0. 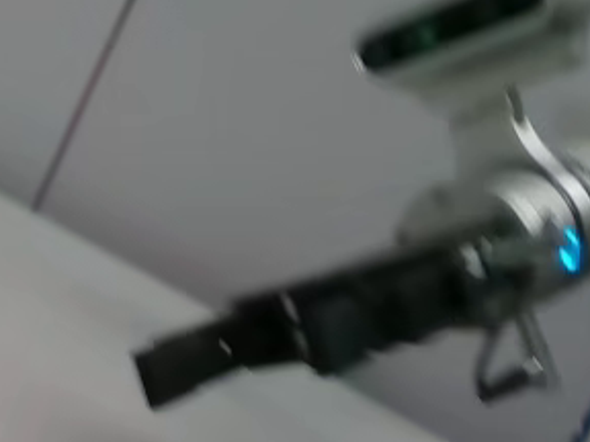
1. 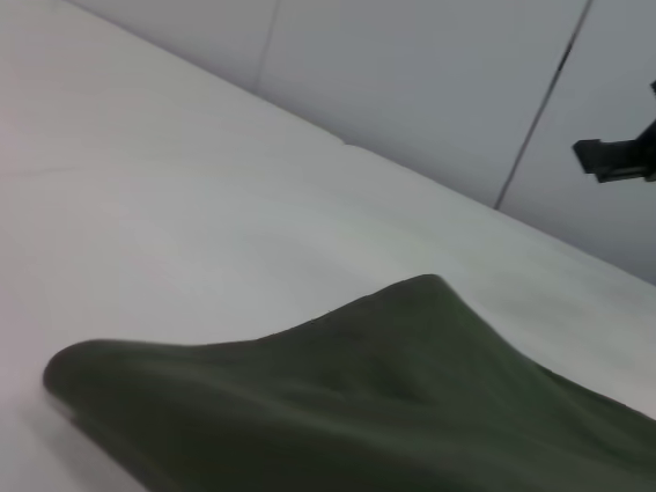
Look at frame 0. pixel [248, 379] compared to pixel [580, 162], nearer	pixel [580, 162]
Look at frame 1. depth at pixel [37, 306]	0.359 m
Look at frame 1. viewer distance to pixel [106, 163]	0.567 m
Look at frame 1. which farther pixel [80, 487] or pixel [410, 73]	pixel [410, 73]
